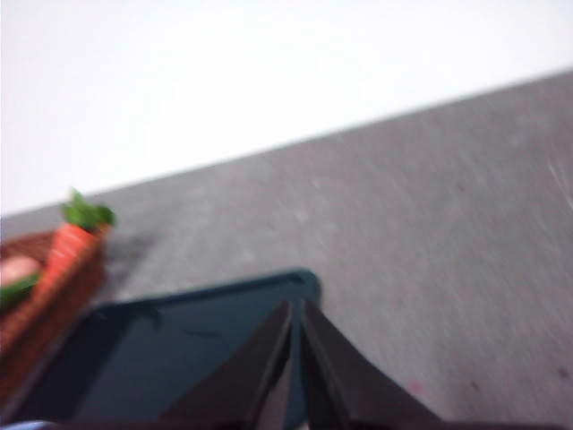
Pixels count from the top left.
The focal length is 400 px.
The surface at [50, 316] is 3 centimeters above the tabletop.
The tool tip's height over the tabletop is 16 centimeters.
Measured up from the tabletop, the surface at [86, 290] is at 2 centimeters.
